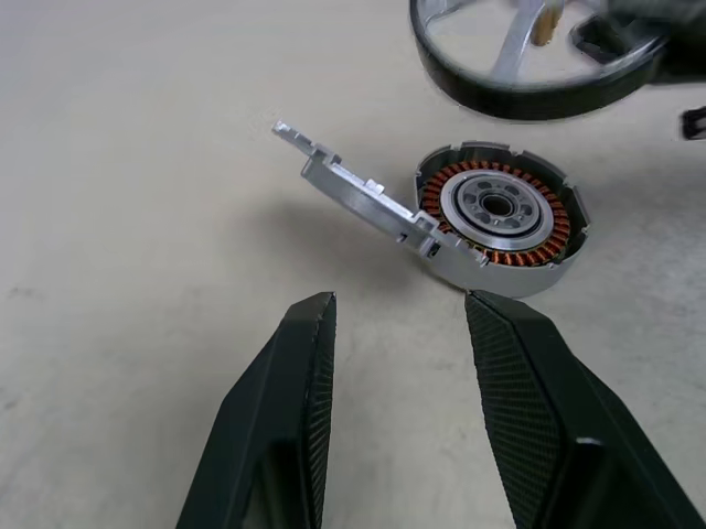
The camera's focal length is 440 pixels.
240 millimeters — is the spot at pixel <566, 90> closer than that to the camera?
yes

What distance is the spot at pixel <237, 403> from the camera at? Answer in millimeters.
66

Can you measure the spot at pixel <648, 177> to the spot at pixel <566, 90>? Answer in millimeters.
193

